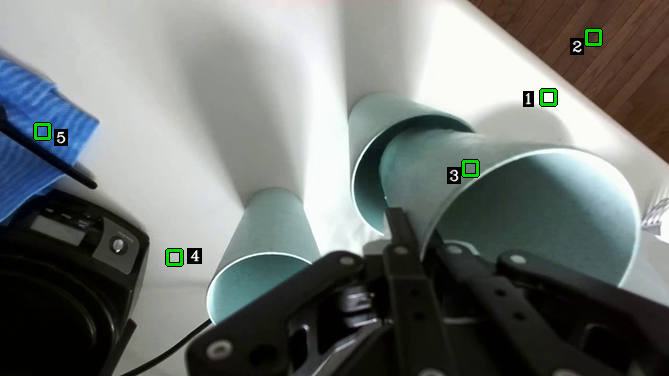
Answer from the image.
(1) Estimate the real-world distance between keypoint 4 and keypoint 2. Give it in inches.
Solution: distance from keypoint 4 to keypoint 2 is roughly 58.6 inches
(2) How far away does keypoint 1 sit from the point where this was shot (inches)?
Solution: Relative to the camera, keypoint 1 sits at a depth of 14.3 inches.
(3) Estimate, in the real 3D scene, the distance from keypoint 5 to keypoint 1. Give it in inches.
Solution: Between keypoint 5 and keypoint 1, the distance is 17.5 inches.
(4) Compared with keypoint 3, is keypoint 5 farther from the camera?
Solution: Yep
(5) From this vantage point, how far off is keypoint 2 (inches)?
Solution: The distance between the lens and keypoint 2 is 50.9 inches.
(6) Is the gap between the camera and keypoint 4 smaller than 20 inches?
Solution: Yep
